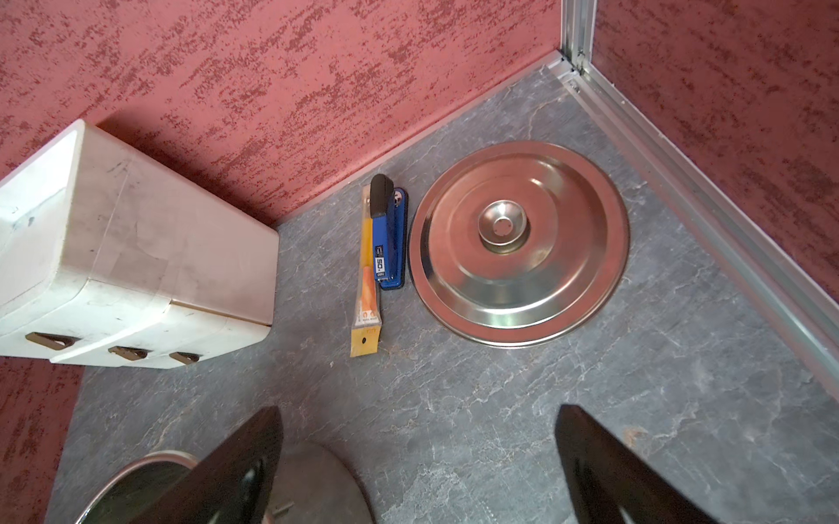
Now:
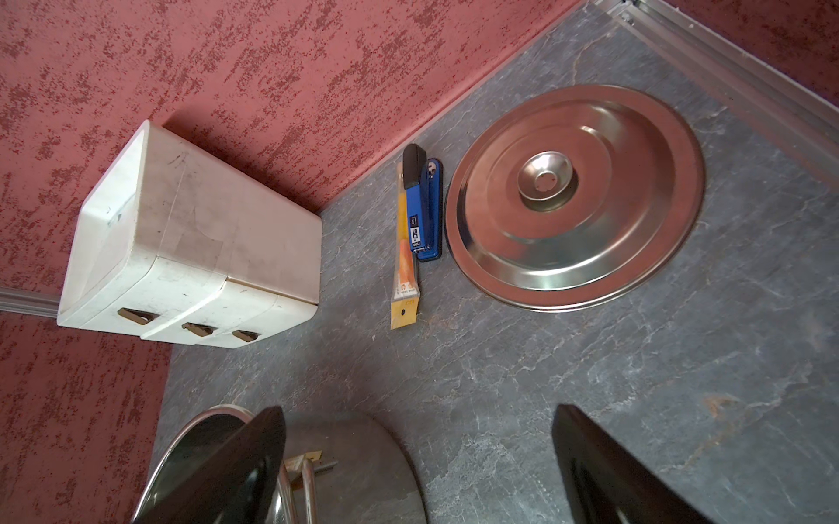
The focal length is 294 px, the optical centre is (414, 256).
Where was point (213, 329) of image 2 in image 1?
[146, 352]
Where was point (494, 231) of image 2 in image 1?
[455, 268]
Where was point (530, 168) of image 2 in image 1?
[489, 212]
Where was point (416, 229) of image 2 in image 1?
[381, 260]
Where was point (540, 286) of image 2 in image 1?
[495, 323]
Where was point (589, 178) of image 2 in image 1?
[540, 229]
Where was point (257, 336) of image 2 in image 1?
[199, 357]
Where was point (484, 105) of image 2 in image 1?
[449, 143]
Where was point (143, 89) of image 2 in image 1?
[78, 83]
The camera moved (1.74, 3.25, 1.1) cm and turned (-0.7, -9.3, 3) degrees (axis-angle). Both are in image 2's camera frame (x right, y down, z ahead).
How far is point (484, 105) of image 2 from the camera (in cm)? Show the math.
Same point in image 1: (449, 143)
Lens distortion: small, but non-square pixels can throw off triangulation
Depth ≈ 44.2 cm
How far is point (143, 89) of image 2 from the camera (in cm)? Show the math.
Same point in image 1: (78, 83)
Lens distortion: small, but non-square pixels can throw off triangulation
Depth ≈ 39.1 cm
